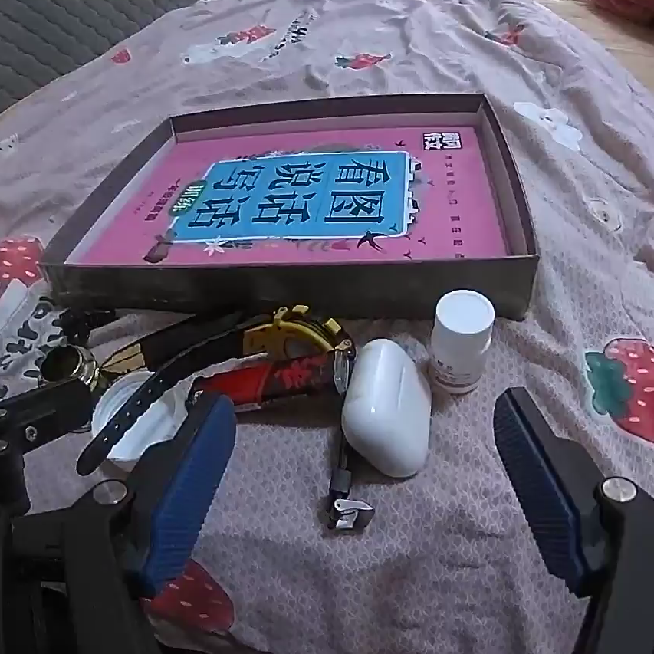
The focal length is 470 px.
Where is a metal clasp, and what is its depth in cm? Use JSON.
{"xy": [348, 507], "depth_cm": 15.8}
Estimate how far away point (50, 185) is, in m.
0.392
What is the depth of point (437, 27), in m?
0.651
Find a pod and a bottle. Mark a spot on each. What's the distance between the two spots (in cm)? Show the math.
Pod: at (387, 408), depth ≈ 17.7 cm
Bottle: at (463, 343), depth ≈ 19.5 cm
Gap in the image plane ≈ 4.0 cm
Depth gap = 19.5 − 17.7 = 1.8 cm
Straight-line distance = √(gap in the image plane² + depth gap²) = √(4.0² + 1.8²) = 4.4 cm
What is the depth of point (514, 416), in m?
0.103
